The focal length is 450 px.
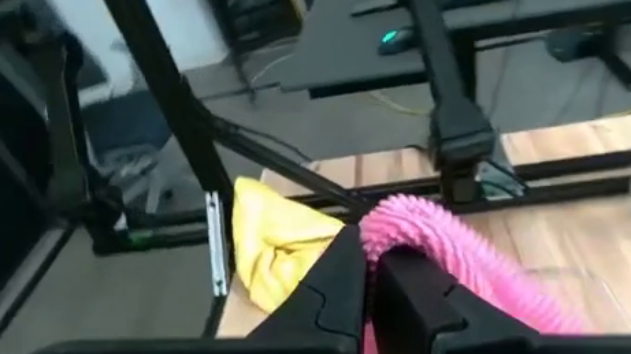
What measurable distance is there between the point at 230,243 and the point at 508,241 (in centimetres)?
41.1

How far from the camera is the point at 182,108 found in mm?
589

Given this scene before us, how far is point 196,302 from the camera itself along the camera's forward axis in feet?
6.031

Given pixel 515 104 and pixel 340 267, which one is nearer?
pixel 340 267

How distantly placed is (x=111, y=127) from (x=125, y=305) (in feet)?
2.692

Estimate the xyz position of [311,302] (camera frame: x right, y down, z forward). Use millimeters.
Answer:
(-1, 19, 68)

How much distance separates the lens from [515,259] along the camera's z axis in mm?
587

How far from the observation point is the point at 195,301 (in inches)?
72.72

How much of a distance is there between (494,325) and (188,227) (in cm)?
77.7

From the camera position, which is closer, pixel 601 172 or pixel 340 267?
pixel 340 267

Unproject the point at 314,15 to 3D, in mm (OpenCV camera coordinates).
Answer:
(-3, -491, 1345)

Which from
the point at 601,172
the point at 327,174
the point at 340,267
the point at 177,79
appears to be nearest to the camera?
the point at 340,267

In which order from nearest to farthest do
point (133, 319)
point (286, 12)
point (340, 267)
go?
point (340, 267), point (133, 319), point (286, 12)

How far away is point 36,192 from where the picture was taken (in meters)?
2.391

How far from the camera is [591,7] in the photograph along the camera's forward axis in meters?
0.799

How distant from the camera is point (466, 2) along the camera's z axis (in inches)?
35.21

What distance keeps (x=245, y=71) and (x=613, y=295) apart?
126.14 inches

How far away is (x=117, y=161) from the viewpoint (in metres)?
1.998

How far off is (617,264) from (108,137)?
6.633ft

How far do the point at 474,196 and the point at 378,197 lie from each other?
0.152 meters

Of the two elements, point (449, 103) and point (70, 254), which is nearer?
point (449, 103)

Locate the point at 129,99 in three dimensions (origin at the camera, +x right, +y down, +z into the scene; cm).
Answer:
(-96.6, -40.7, 233.1)

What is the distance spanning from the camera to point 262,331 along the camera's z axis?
0.202ft
